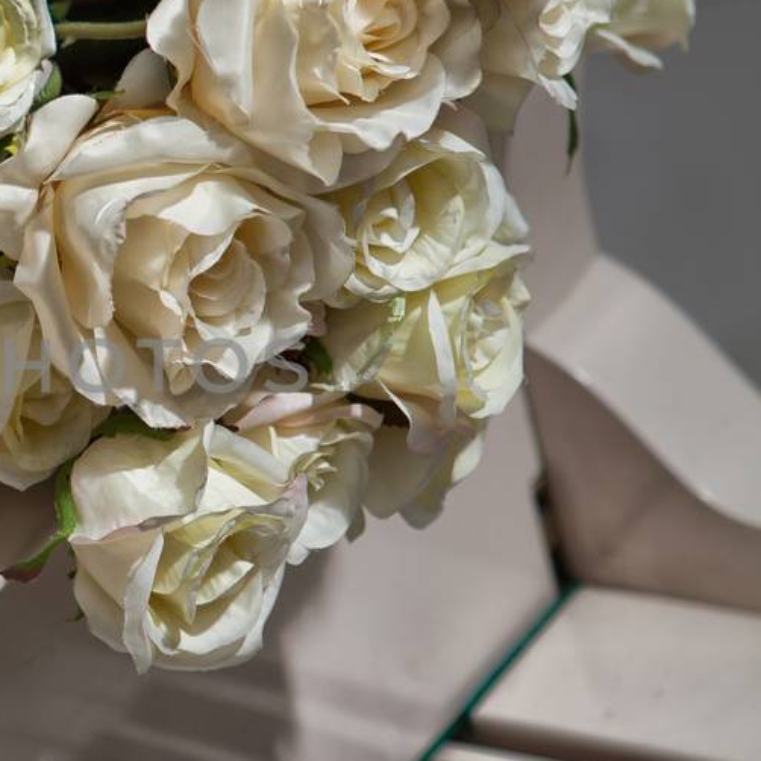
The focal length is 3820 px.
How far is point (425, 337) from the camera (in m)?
0.937
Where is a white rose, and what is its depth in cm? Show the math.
Location: (158, 256)
Endpoints: (9, 158), (288, 346)
Apparent size = √((288 - 9)² + (346 - 158)²) = 336 px
Real size ≈ 7.7 cm
Distance from the camera = focal length × real size / apparent size = 3820 × 7.7 / 336 = 87.5 cm
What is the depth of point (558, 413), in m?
1.153
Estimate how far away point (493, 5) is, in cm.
91.8
